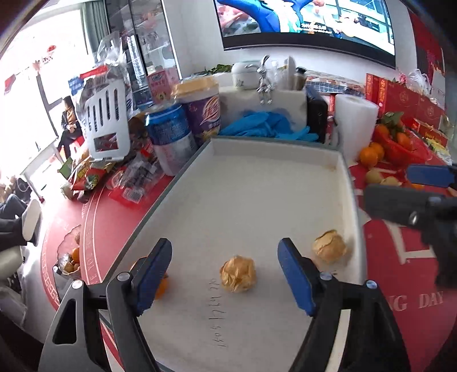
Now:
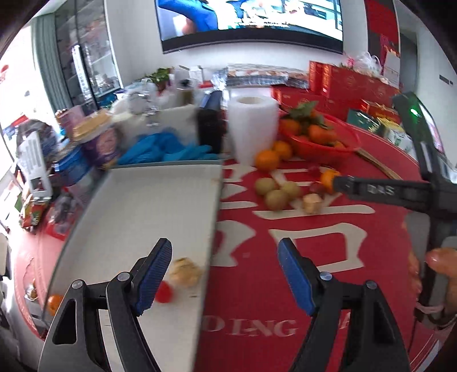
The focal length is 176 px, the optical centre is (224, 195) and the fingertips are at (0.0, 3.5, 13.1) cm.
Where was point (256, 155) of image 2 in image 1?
[360, 151]
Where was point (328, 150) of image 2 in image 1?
[413, 156]
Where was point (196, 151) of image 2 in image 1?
[308, 136]
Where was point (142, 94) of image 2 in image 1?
[260, 69]
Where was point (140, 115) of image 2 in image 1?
[249, 91]
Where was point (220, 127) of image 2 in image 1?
[325, 119]
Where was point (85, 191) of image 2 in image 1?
[180, 155]
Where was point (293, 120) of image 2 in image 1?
[384, 125]
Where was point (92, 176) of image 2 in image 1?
[190, 141]
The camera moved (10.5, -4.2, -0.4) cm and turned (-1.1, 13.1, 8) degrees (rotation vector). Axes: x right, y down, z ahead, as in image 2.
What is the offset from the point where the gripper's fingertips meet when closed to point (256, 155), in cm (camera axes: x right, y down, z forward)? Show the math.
In image 1: (360, 151)
Lens distortion: too large to triangulate
Depth by eye ≈ 26.2 cm
Right of the camera ≈ 5.0 cm
Down from the camera ≈ -6.1 cm
Offset = (right, down, depth) - fingertips = (5.0, -6.1, 26.2) - (0.0, 3.5, 13.1) = (5.0, -9.6, 13.1) cm
Would closing now pinch that exact spot? no
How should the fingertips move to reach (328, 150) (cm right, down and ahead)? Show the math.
In image 1: (413, 156)
Lens distortion: too large to triangulate
Depth by eye ≈ 21.6 cm
Right of the camera ≈ 15.1 cm
Down from the camera ≈ -6.5 cm
Offset = (right, down, depth) - fingertips = (15.1, -6.5, 21.6) - (0.0, 3.5, 13.1) = (15.1, -10.0, 8.5) cm
Would closing now pinch that exact spot? no
